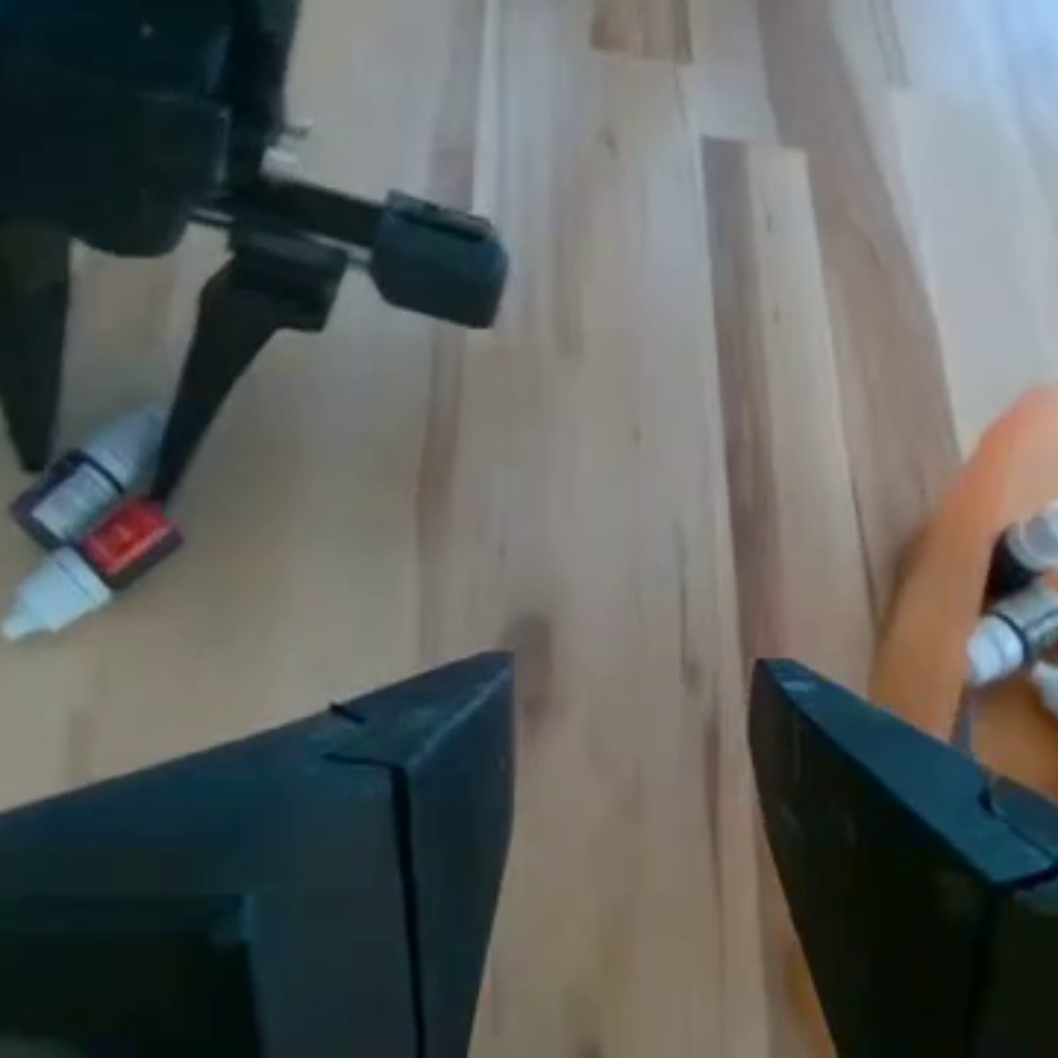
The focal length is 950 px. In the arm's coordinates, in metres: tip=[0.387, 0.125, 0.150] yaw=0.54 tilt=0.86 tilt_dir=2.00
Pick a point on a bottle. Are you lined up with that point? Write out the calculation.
Bottle: at (83, 574)
Where the gripper would land if lowered vertically: (525, 882)
Gap right in the picture ≈ -0.116 m
Gap up in the picture ≈ 0.069 m
Picture right, in the arm's axes = (cos(yaw), sin(yaw)) = (cos(0.54), sin(0.54)) = (0.858, 0.514)
Picture up, in the arm's axes = (-sin(yaw), cos(yaw)) = (-0.514, 0.858)
Move = gap right * picture right + gap up * picture up = -0.116 * (0.858, 0.514) + 0.069 * (-0.514, 0.858) = (-0.135, 0.000) m
New position = tip + move = (0.387, 0.125) + (-0.135, 0.000) = (0.252, 0.125) m
Length of the move = sqrt((-0.135)^2 + 0.000^2) = 0.135 m
Lined up (within 0.02 m)? 0.135 >= 0.02, so no
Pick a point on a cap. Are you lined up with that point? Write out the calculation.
Cap: at (1050, 539)
Where the gripper would land if lowered vertically: (525, 882)
Gap right in the picture ≈ 0.145 m
Gap up in the picture ≈ 0.090 m
Picture right, in the arm's axes = (cos(yaw), sin(yaw)) = (cos(0.54), sin(0.54)) = (0.858, 0.514)
Picture up, in the arm's axes = (-sin(yaw), cos(yaw)) = (-0.514, 0.858)
Move = gap right * picture right + gap up * picture up = 0.145 * (0.858, 0.514) + 0.090 * (-0.514, 0.858) = (0.078, 0.152) m
New position = tip + move = (0.387, 0.125) + (0.078, 0.152) = (0.465, 0.277) m
Length of the move = sqrt(0.078^2 + 0.152^2) = 0.171 m
Lined up (within 0.02 m)? 0.171 >= 0.02, so no
